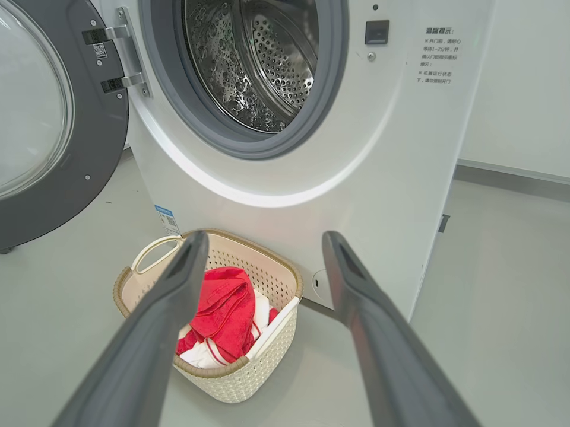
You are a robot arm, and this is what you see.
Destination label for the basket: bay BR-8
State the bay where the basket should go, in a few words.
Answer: Bay BR-8
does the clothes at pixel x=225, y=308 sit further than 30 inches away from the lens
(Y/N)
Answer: N
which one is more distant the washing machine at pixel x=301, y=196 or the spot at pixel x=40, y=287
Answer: spot at pixel x=40, y=287
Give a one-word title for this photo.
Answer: Laundry
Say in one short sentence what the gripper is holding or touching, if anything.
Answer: The gripper isn't holding anything.
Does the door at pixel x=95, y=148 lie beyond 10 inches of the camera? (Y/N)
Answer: Y
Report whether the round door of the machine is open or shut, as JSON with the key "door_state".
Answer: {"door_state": "open"}
